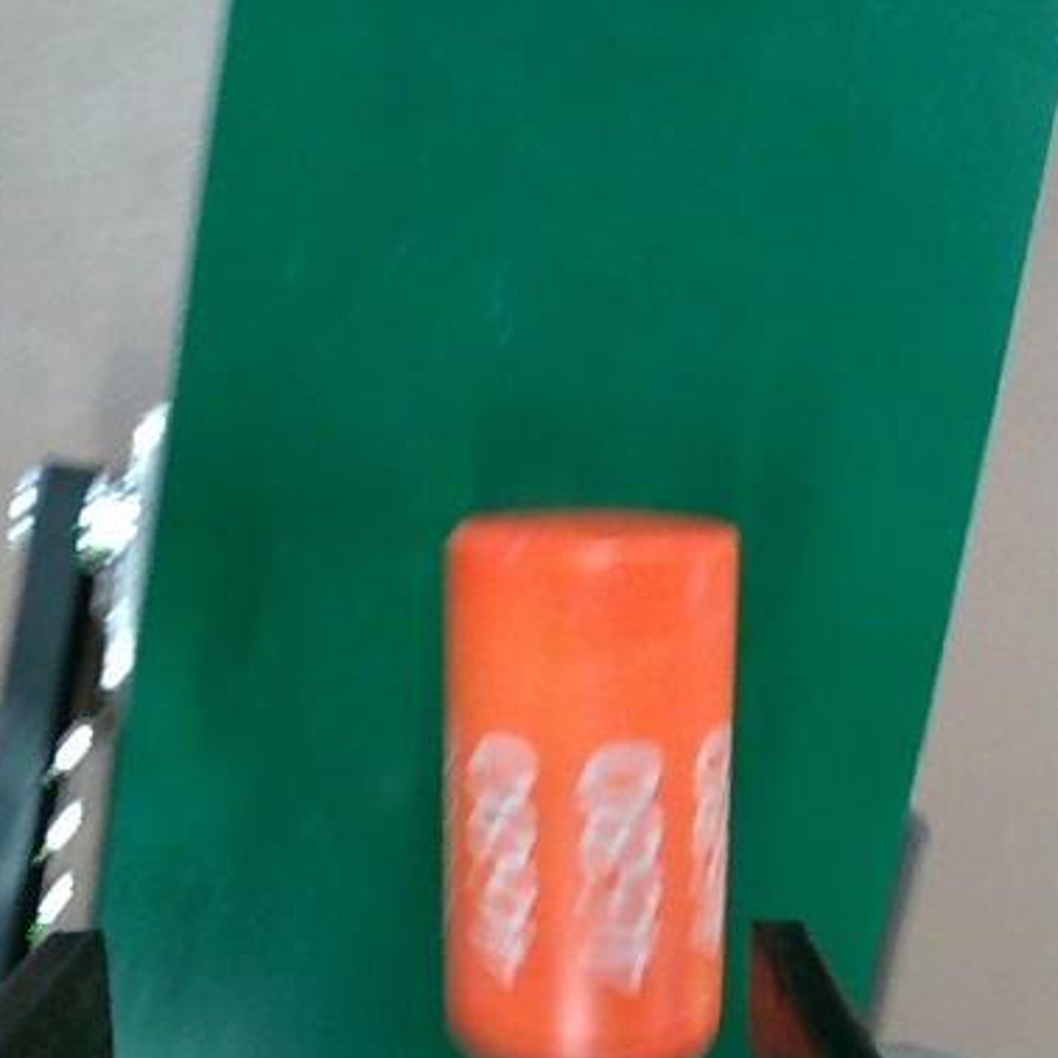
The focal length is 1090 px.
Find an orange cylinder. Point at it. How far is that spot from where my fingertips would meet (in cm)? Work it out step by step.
Where the fingertips would meet: pixel (436, 951), depth: about 16.4 cm
Orange cylinder: pixel (591, 619), depth: about 15.3 cm
Ahead = object depth - fingertip depth = 15.3 - 16.4 = -1.1 cm
Right of the fingertips: about 2.3 cm
Down from the fingertips: about -5.1 cm
Distance = sqrt(ahead^2 + right^2 + down^2) = sqrt((-1.1)^2 + 2.3^2 + (-5.1)^2) = 5.7 cm
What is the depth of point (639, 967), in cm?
16.0
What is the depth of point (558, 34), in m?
0.182
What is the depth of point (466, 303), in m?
0.186
